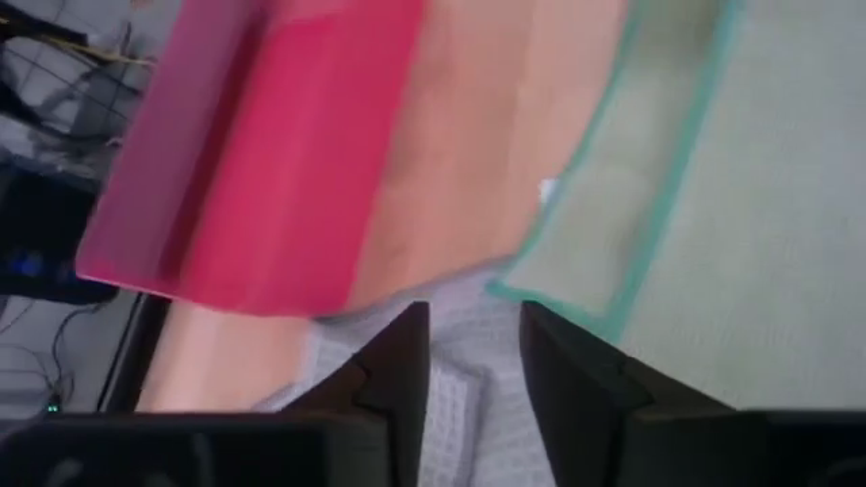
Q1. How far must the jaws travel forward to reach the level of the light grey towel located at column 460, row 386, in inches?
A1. 2.6 in.

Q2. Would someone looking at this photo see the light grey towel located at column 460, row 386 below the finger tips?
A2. Yes.

